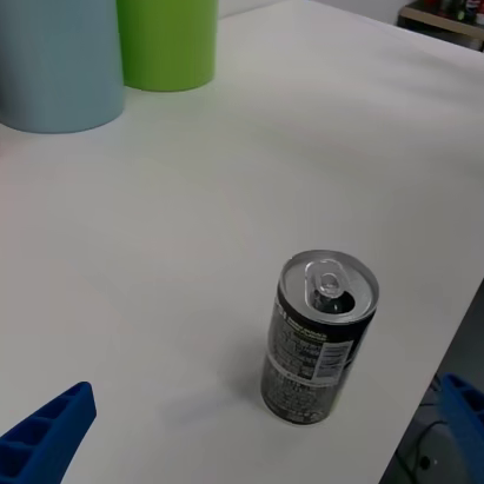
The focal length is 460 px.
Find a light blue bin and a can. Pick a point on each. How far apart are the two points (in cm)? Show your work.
Light blue bin: pixel (54, 32), depth ≈ 44.0 cm
Can: pixel (319, 318), depth ≈ 22.5 cm
Difference across the image ≈ 33.9 cm
Depth difference = 44.0 − 22.5 = 21.5 cm
Straight-line distance = √(difference across the image² + depth difference²) = √(33.9² + 21.5²) = 40.1 cm
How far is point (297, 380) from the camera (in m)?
0.258
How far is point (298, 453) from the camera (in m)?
0.274
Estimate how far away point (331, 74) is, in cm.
72.1
